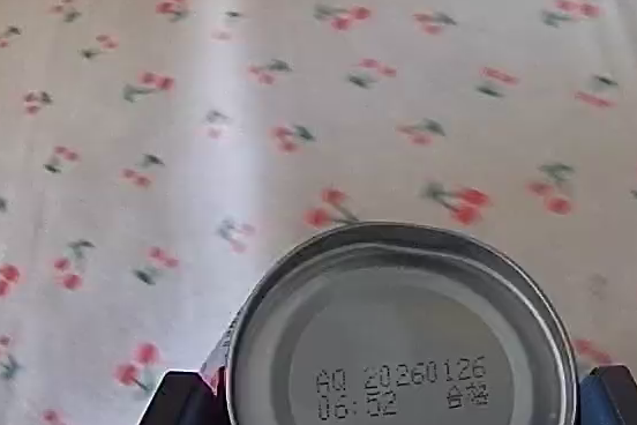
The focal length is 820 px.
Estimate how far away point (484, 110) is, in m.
0.260
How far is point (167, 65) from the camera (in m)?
0.298
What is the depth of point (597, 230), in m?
0.229
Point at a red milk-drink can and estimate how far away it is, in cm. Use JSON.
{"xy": [402, 396], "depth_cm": 11.0}
